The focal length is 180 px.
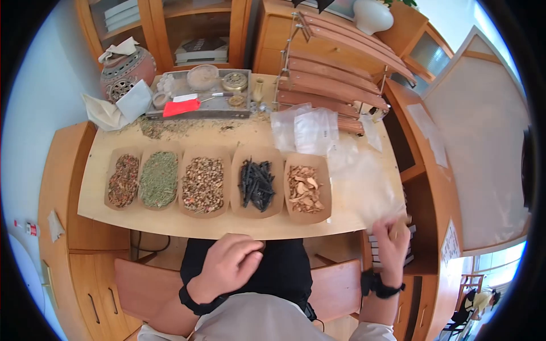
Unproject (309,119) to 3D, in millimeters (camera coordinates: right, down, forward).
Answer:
(109, -131, 439)

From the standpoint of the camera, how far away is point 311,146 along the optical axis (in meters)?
0.44

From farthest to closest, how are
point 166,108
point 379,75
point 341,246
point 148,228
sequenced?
1. point 341,246
2. point 379,75
3. point 166,108
4. point 148,228

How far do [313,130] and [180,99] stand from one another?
0.39m

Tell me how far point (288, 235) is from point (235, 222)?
0.13 m

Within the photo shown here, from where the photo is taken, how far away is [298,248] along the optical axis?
1.983 feet

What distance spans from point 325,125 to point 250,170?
9.44 inches

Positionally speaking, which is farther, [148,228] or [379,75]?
[379,75]

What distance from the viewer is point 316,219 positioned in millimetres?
387

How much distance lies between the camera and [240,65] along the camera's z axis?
2.307 feet

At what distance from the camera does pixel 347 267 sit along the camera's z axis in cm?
62.9

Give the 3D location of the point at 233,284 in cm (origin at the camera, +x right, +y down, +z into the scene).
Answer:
(-5.7, 19.0, 23.9)

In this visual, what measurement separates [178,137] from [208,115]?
0.10 metres

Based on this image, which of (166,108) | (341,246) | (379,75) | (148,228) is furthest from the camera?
(341,246)

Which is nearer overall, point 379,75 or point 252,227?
point 252,227

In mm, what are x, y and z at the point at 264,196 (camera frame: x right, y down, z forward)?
(-8, 64, 406)

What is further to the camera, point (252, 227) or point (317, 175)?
point (317, 175)

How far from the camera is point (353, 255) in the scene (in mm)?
1083

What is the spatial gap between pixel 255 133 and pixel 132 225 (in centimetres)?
40.4

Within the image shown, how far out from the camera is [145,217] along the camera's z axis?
326mm

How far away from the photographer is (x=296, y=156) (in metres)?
0.43

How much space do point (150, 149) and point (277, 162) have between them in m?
0.34

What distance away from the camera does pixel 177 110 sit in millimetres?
398
